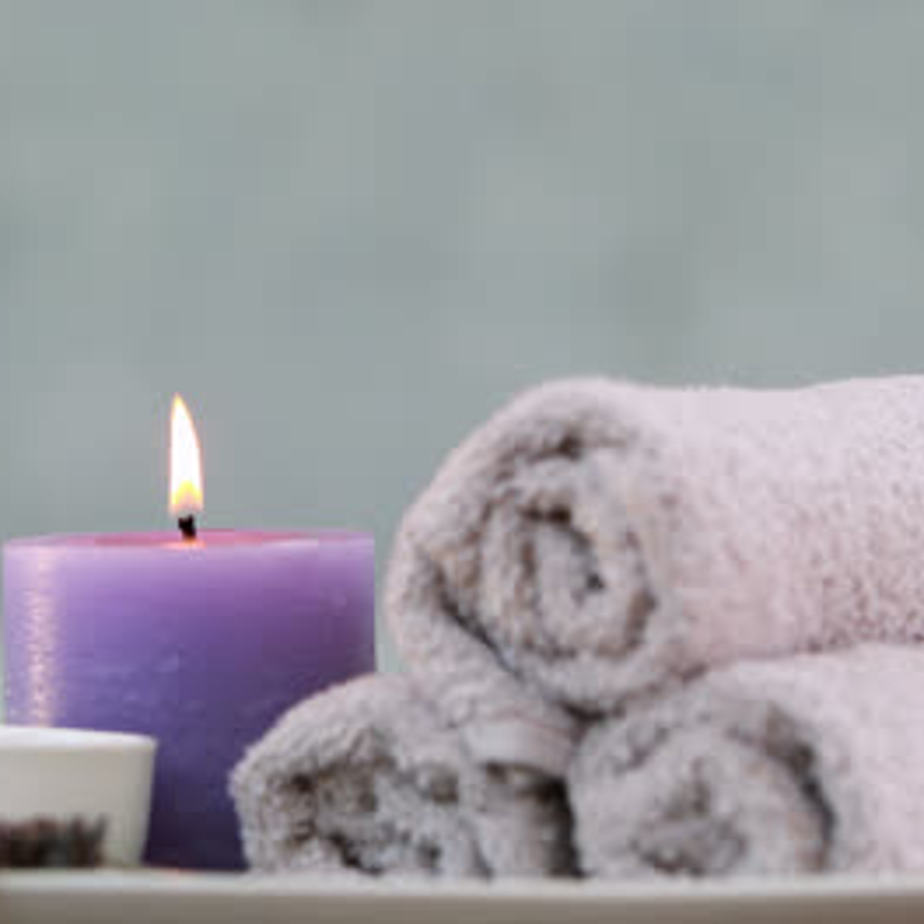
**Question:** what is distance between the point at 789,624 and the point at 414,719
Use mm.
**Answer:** 67 millimetres

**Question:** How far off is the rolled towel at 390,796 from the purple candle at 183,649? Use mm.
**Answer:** 61 millimetres

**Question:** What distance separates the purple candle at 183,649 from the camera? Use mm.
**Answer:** 560 millimetres

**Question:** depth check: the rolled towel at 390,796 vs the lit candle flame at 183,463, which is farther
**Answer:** The lit candle flame

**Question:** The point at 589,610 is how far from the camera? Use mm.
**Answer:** 485 millimetres

